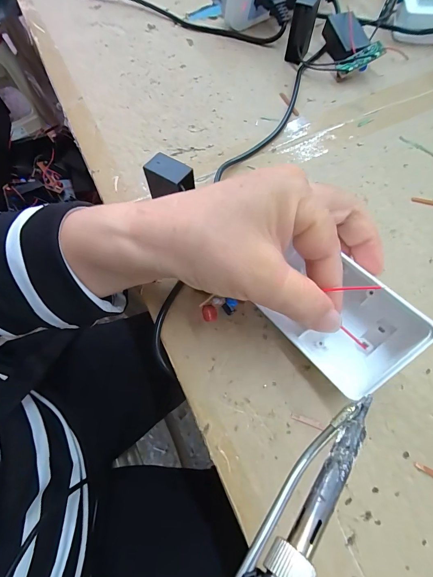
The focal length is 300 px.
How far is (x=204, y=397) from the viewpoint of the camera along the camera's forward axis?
7.01 inches

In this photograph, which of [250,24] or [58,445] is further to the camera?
[250,24]

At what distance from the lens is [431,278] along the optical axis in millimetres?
209

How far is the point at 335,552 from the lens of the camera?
0.148 m

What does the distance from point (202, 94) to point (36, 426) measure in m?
0.361

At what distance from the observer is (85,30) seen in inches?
13.62

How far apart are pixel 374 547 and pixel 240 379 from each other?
0.104m

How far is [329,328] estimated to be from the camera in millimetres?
153

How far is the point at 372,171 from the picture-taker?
0.819 feet

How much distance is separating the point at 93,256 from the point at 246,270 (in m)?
0.083

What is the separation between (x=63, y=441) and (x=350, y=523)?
0.264 m

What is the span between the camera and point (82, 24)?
1.159 feet

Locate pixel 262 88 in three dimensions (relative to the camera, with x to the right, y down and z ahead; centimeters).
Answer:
(4.6, -19.8, 29.3)

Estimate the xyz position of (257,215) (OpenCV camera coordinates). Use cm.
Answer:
(1.8, -3.2, 12.8)

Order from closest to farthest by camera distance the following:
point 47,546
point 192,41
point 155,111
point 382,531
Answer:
point 382,531 < point 47,546 < point 155,111 < point 192,41

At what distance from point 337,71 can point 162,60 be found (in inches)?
7.17

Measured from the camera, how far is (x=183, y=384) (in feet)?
0.595

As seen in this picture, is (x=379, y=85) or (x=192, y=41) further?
(x=192, y=41)

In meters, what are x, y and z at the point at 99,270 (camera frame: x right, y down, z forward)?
(-0.065, -0.010, 0.164)

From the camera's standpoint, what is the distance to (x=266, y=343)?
0.629 feet

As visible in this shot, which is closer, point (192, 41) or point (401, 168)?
point (401, 168)

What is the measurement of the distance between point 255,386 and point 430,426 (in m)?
0.103

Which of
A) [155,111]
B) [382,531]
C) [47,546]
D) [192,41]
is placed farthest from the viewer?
[192,41]
